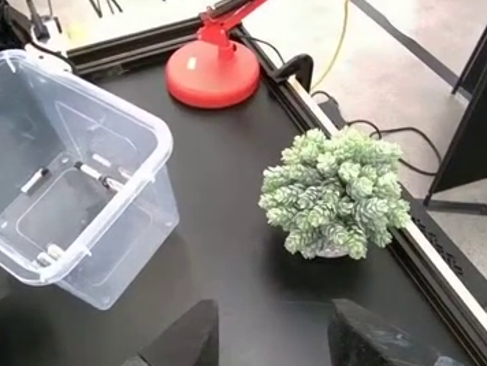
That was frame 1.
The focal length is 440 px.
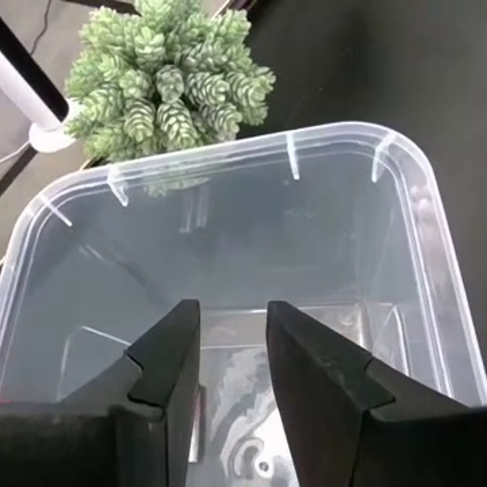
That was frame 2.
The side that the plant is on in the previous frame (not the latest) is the right.
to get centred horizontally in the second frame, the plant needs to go right.
